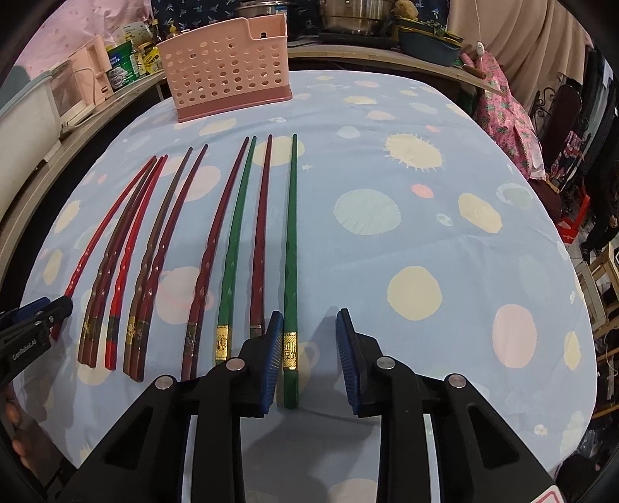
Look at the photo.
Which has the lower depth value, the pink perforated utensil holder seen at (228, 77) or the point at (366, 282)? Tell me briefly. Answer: The point at (366, 282) is closer to the camera.
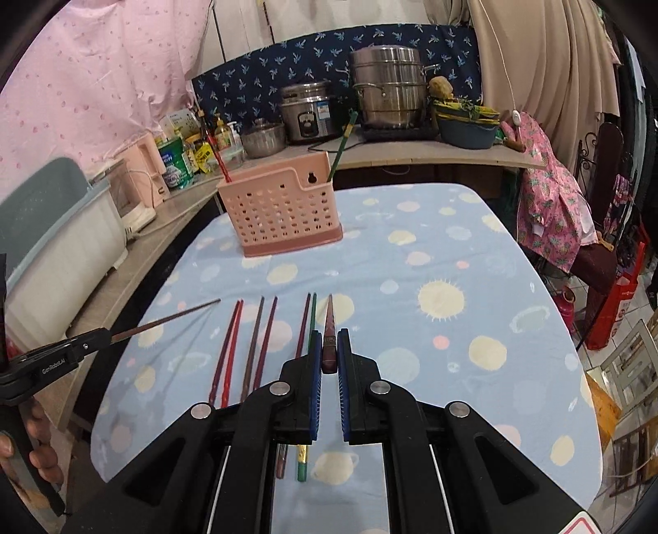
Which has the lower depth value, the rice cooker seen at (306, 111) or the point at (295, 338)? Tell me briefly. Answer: The point at (295, 338) is closer to the camera.
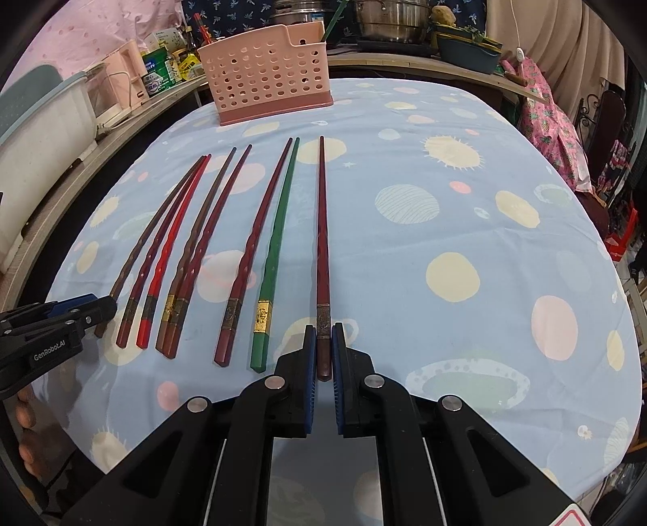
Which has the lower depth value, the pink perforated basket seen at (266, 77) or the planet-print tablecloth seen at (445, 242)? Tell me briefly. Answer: The planet-print tablecloth is closer to the camera.
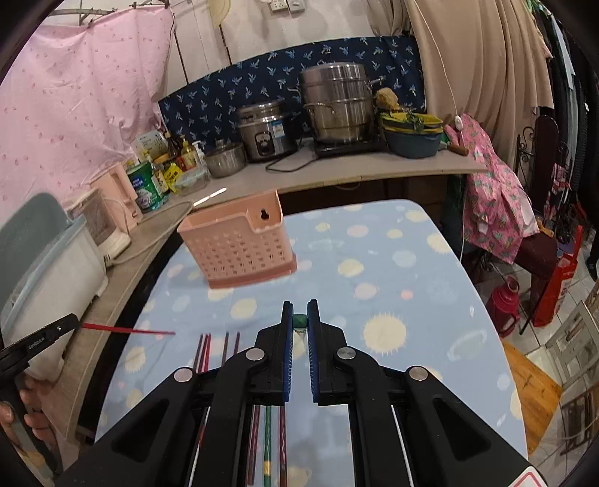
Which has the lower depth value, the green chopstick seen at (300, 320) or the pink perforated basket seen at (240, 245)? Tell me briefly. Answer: The green chopstick is closer to the camera.
